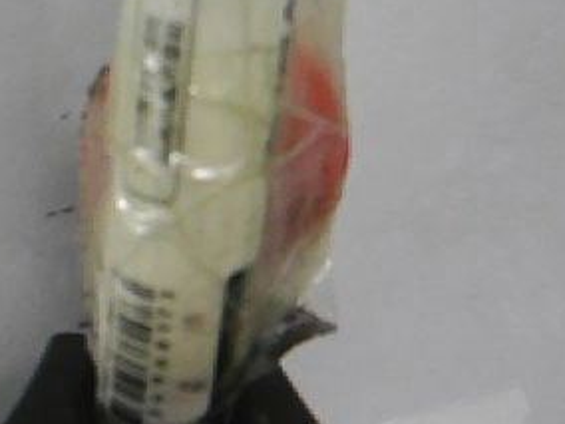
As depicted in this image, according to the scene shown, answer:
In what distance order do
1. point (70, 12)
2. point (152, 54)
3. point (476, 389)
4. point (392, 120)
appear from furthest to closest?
point (476, 389), point (392, 120), point (70, 12), point (152, 54)

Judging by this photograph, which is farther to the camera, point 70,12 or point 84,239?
point 70,12

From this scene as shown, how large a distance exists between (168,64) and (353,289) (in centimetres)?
9.1

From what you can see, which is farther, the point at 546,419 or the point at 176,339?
the point at 546,419

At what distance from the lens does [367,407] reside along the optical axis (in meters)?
0.178

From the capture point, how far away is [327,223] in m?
0.107

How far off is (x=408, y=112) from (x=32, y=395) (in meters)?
0.083

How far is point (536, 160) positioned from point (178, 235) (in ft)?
0.309

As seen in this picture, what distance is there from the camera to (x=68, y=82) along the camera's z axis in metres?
0.139

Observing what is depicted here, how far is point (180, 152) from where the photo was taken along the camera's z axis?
0.086 m

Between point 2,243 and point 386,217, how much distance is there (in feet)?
0.203

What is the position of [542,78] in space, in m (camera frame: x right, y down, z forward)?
(0.041, -0.021, 0.162)

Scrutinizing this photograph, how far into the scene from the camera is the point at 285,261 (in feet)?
0.335

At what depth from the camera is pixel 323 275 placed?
0.164 m

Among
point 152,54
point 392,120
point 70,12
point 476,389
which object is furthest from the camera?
point 476,389

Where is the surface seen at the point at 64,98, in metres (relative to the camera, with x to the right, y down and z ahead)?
(-0.032, -0.016, 0.140)

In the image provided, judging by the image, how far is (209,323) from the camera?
94mm

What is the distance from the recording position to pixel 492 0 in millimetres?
154

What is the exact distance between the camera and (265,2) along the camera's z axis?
0.081 meters

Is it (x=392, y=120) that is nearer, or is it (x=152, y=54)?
(x=152, y=54)

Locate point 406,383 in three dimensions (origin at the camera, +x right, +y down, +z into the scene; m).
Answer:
(0.021, 0.029, 0.178)
